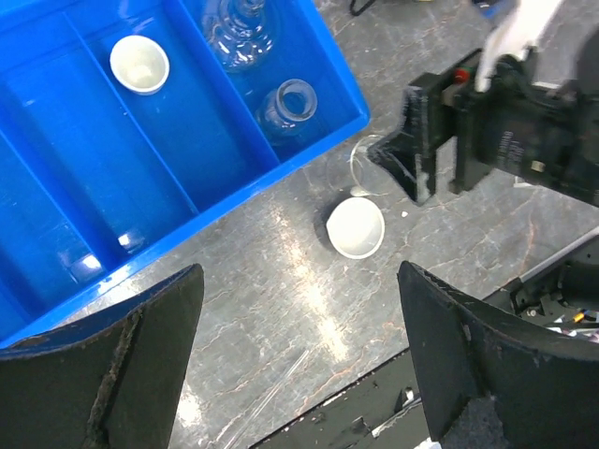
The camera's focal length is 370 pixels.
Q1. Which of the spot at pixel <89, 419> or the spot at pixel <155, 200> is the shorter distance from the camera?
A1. The spot at pixel <89, 419>

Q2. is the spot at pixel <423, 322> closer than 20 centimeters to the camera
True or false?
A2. True

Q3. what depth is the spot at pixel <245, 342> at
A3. 37.7 centimeters

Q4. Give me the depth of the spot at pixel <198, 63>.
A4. 34.7 centimeters

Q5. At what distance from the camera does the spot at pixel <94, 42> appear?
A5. 32.0 centimeters

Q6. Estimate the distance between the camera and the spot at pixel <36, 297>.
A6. 31.2 centimeters

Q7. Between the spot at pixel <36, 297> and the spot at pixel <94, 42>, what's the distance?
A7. 22.9 centimeters

